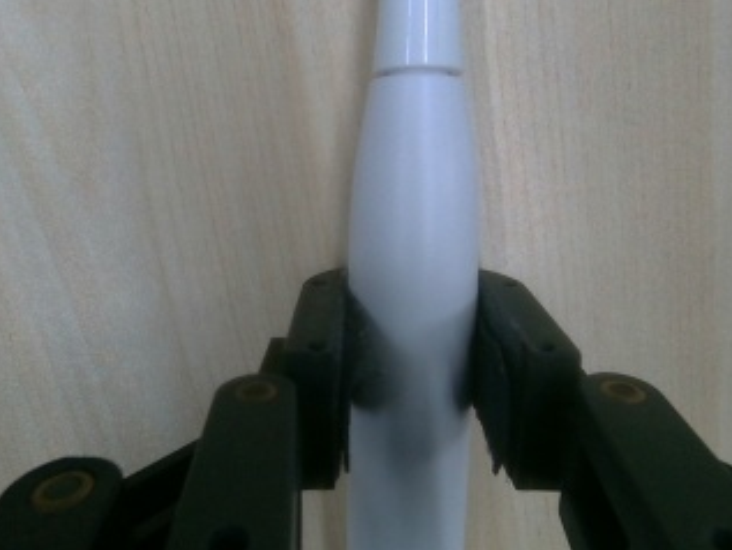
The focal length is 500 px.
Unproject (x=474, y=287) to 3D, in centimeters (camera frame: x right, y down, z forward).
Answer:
(2.0, 0.2, 9.1)

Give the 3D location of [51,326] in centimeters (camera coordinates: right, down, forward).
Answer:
(-6.9, 1.1, 10.9)

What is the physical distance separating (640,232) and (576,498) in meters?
0.068

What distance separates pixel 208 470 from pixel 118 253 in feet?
0.223

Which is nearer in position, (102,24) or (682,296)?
(102,24)

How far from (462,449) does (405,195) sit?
0.049 m

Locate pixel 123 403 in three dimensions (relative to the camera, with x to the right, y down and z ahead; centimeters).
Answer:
(-5.6, 3.0, 11.5)

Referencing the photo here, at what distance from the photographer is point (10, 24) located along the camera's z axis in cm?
9.5

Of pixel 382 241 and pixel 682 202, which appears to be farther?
pixel 682 202

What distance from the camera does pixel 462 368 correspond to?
91 mm

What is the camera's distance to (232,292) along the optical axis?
11.0 cm

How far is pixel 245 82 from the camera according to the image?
0.100 meters

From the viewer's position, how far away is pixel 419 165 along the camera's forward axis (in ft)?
0.270

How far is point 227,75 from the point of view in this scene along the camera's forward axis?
0.100m

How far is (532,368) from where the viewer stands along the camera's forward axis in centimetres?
7.2

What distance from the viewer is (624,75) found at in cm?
10.5

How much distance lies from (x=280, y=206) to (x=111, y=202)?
0.035m

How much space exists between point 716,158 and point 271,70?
0.098 metres

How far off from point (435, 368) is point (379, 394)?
0.011 meters

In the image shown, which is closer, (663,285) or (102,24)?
(102,24)

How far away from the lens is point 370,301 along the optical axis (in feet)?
0.291
